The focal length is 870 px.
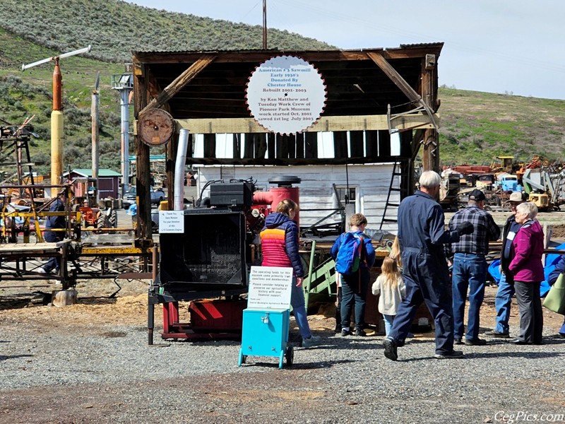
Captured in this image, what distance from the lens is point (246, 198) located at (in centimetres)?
1062

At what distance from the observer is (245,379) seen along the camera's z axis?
8023 millimetres

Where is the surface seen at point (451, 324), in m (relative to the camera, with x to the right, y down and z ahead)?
(1.74, 1.15, 8.93)

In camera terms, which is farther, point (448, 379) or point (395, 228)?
point (395, 228)

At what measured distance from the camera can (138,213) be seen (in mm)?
15156

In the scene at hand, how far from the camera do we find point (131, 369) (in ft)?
28.8

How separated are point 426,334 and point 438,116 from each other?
16.1 feet

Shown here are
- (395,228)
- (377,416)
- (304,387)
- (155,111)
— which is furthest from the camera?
(395,228)

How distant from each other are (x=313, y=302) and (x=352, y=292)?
2.25 metres

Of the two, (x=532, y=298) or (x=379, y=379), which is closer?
(x=379, y=379)

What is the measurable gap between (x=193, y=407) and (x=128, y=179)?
4641 cm

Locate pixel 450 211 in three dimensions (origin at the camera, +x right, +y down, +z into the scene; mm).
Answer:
(7866, -16, 40625)

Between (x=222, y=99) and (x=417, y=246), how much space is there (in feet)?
35.7

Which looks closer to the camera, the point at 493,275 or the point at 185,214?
the point at 185,214

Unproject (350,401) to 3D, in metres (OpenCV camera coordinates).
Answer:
(0.55, 1.51, 6.97)

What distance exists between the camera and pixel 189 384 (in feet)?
25.5

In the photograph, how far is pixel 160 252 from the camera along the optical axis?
10.4 meters

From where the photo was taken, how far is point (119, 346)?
34.2ft

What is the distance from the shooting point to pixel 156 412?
6.59 m

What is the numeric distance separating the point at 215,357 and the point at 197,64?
23.1 ft

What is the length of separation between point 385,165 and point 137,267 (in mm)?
7696

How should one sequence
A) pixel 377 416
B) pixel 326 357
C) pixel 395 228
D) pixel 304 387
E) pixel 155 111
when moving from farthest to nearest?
pixel 395 228
pixel 155 111
pixel 326 357
pixel 304 387
pixel 377 416

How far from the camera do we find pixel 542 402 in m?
6.83
